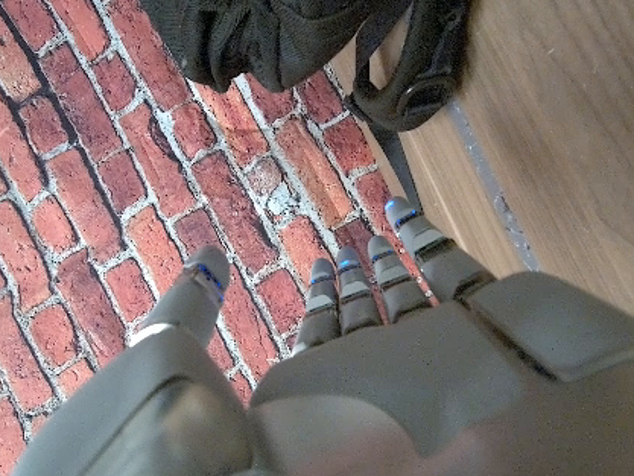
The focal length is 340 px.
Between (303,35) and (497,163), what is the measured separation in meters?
0.154

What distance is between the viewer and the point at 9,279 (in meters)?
0.550

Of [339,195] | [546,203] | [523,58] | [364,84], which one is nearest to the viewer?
[523,58]

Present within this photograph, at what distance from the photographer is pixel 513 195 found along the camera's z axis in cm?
23.4

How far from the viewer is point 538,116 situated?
0.184 metres

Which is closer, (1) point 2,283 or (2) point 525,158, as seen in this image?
(2) point 525,158

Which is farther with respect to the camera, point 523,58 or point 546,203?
point 546,203

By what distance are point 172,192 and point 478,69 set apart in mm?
474

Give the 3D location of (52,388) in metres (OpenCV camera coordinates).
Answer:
(-0.419, 0.220, 0.529)

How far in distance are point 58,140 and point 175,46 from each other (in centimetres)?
43.3

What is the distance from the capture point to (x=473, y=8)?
197 mm

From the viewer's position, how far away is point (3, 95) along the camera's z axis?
570mm

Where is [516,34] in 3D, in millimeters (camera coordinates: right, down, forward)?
(102, -96, 176)

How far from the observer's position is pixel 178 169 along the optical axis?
55.1 centimetres

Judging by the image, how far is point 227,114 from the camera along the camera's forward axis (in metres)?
0.557

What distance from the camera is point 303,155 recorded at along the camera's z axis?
544 mm

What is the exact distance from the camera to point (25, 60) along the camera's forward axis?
1.863 feet

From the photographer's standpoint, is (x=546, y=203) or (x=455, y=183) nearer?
(x=546, y=203)

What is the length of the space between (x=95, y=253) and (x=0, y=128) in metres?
0.256

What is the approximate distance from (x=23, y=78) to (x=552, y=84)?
0.747 meters

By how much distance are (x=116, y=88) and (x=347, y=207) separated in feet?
1.392

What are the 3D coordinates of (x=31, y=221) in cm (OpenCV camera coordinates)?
(-47.3, -2.5, 55.8)

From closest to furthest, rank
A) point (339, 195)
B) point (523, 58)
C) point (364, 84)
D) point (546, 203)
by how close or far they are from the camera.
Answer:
point (523, 58), point (546, 203), point (364, 84), point (339, 195)
